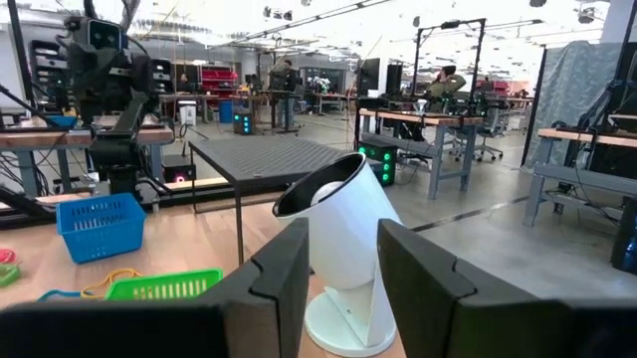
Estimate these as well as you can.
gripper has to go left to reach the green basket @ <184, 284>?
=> yes
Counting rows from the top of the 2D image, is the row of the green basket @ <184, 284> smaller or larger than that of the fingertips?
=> larger
